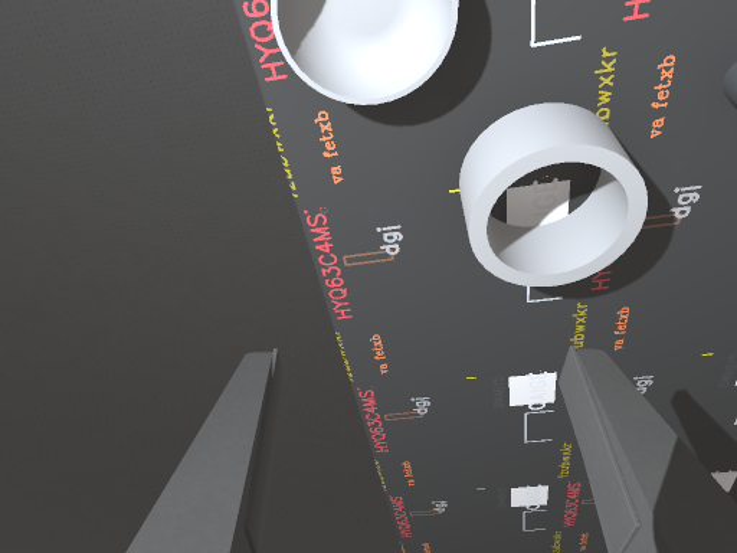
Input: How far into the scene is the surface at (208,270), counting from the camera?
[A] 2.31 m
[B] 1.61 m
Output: B
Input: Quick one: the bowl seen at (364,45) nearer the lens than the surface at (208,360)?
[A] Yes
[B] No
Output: A
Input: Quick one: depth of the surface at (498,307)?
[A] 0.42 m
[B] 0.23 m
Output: A
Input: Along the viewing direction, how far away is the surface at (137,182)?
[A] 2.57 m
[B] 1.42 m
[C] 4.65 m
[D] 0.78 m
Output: B
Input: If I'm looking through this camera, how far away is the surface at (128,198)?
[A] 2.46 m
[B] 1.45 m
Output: B
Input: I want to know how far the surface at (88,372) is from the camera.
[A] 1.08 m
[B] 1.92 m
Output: B
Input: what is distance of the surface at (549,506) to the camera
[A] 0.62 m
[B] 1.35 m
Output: A
